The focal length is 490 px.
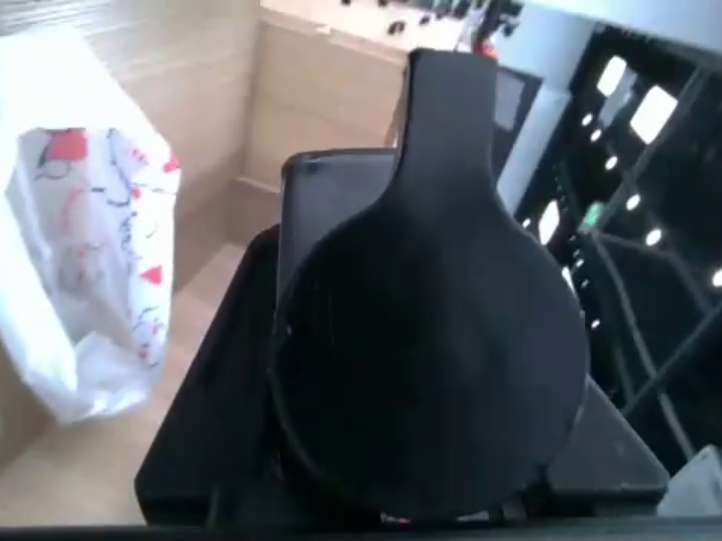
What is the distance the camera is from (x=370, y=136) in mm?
792

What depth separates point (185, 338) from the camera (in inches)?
24.59

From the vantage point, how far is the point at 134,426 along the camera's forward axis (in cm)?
50.8

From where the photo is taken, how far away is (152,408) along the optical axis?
0.538 meters

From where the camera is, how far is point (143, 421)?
0.517m
